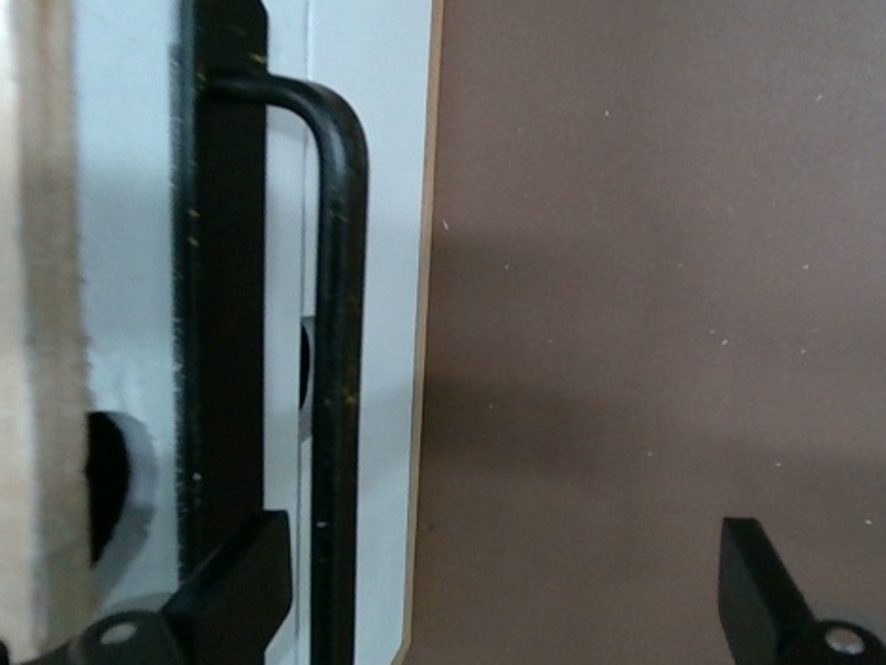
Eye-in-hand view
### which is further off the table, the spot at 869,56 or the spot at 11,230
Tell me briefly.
The spot at 11,230 is higher.

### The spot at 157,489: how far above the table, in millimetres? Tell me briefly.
It's 175 millimetres up.

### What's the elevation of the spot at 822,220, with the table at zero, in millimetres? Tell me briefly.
It's 0 millimetres up.

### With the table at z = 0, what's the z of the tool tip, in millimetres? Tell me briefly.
The drop is 164 millimetres.

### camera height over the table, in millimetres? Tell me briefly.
The camera is at 312 millimetres.

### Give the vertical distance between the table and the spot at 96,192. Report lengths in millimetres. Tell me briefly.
It's 190 millimetres up.

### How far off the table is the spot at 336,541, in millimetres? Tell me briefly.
It's 158 millimetres up.

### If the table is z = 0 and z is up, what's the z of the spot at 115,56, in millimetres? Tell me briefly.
Its height is 184 millimetres.

